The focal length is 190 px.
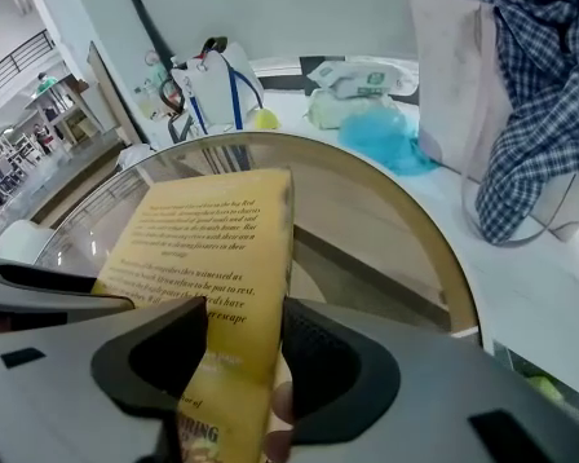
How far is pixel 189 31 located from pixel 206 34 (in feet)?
0.421

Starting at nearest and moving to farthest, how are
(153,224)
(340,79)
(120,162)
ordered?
(153,224)
(340,79)
(120,162)

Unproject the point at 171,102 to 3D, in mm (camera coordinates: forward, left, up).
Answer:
(584, 454, 514)

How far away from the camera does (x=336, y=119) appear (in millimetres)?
341

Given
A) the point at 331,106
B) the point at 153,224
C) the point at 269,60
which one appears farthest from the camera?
the point at 269,60

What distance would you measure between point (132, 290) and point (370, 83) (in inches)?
17.00

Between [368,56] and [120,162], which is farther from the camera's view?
[120,162]

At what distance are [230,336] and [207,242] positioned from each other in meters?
0.057

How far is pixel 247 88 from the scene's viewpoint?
0.381 meters

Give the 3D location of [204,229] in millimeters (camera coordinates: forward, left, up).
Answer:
(117, 54, 0)

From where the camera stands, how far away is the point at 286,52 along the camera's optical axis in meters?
0.390

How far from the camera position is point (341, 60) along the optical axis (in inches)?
13.55

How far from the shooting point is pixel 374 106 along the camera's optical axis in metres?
0.309

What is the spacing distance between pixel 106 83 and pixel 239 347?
1.747m

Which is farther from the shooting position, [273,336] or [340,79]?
[340,79]

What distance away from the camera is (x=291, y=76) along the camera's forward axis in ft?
1.628

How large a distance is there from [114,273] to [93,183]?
1753mm

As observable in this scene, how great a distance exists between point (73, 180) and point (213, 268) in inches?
82.09

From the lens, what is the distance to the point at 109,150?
1.206m

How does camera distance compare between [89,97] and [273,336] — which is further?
[89,97]

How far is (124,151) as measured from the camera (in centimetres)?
66.5

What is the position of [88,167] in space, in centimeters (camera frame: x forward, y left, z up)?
(110.3, 175.4, 53.1)

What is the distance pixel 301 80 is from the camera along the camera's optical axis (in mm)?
492
